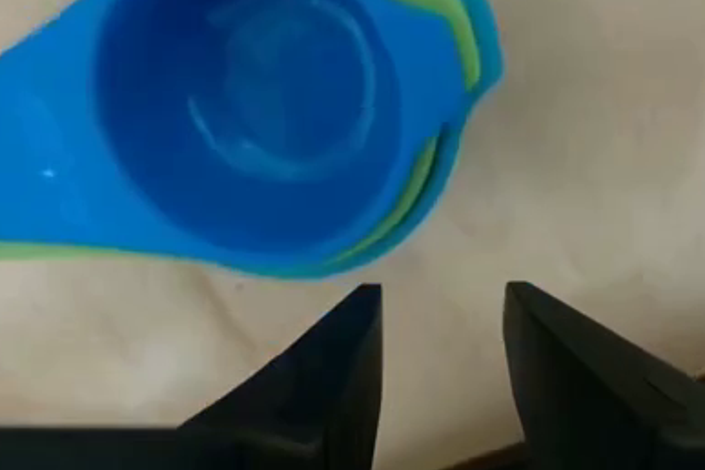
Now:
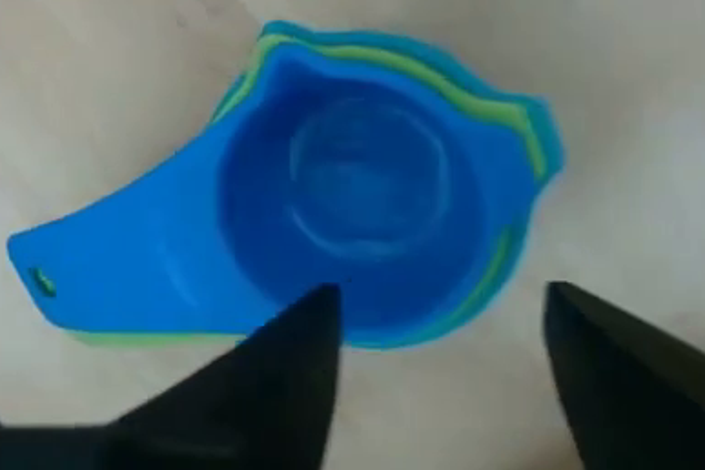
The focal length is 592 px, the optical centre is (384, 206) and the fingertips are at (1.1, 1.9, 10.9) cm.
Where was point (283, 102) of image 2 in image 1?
out of view
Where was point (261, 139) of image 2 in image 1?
[153, 14]
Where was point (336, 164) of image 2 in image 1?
[247, 61]
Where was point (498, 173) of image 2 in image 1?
[423, 73]
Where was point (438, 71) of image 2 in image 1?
out of view
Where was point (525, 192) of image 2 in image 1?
[454, 98]
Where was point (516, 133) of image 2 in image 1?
[446, 22]
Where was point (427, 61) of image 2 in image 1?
out of view
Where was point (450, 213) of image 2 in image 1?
[372, 129]
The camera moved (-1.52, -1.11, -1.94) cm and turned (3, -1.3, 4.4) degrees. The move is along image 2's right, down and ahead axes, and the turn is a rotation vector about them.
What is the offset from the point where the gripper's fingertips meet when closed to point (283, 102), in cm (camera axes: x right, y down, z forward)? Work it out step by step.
Match in image 1: out of view, so can't triangulate
Estimated depth ≈ 12.5 cm
Right of the camera = (x - centre x) * depth / focal length = (283 - 384) * 12.5 / 592 = -2.1 cm
Down from the camera = (y - centre y) * depth / focal length = (102 - 206) * 12.5 / 592 = -2.2 cm
Offset = (right, down, depth) - fingertips = (-2.1, -2.2, 12.5) - (1.1, 1.9, 10.9) = (-3.2, -4.1, 1.6) cm
If I closed now, would that point be between the fingertips? no
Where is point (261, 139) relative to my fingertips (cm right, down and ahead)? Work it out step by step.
Match in image 1: (153, 14)
Lens distortion: small
Without the rotation = (153, 14) rotated by (-3, 1.3, -4.4) degrees = (159, 66)
Parallax in x = 159 - 261 = -102 px
Pixels from centre = 159 - 384 = -225 px
Depth = (focal length * move right - pixels from centre * move ahead) / parallax = (592 * (-1.52) - (-225) * (-1.94)) / (-102) = (-899.84 - 436.5) / (-102) = -1336.34 / (-102) = 13.1 cm
Right of the camera = (x - centre x) * depth / focal length = (261 - 384) * 13.1 / 592 = -2.7 cm
Down from the camera = (y - centre y) * depth / focal length = (139 - 206) * 13.1 / 592 = -1.5 cm
Offset = (right, down, depth) - fingertips = (-2.7, -1.5, 13.1) - (1.1, 1.9, 10.9) = (-3.8, -3.4, 2.2) cm
If I closed now, would that point be between the fingertips? no
